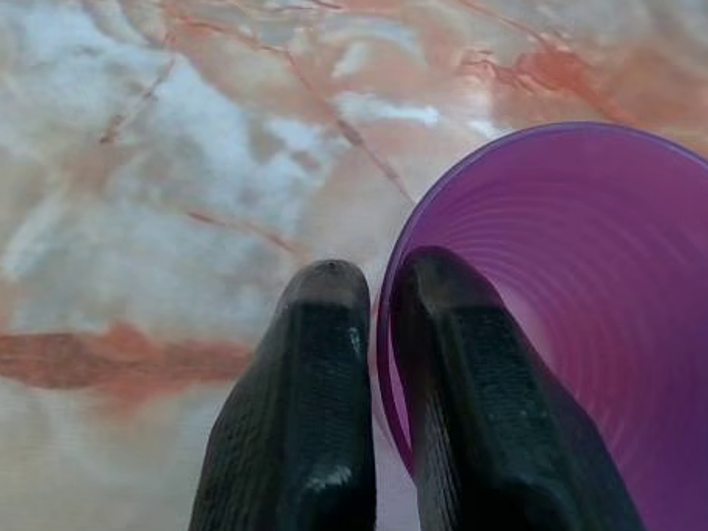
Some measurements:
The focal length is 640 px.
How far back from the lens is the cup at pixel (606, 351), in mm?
151 mm

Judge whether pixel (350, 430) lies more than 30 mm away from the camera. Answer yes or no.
yes

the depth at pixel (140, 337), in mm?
179 mm

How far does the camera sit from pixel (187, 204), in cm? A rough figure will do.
20 cm

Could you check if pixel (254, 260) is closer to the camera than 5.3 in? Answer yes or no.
no

